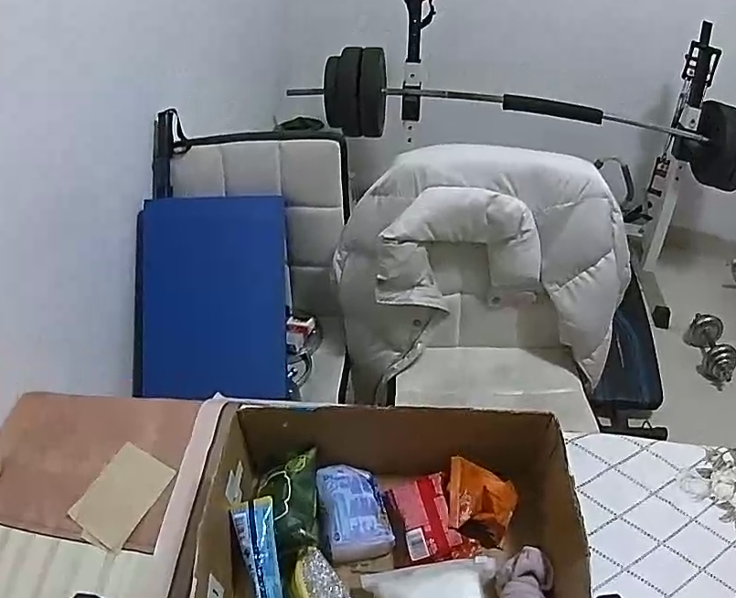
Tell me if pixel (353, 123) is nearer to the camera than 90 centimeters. no
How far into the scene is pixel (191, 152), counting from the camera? 110.8 centimeters
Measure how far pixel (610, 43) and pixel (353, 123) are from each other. 101.0 centimeters
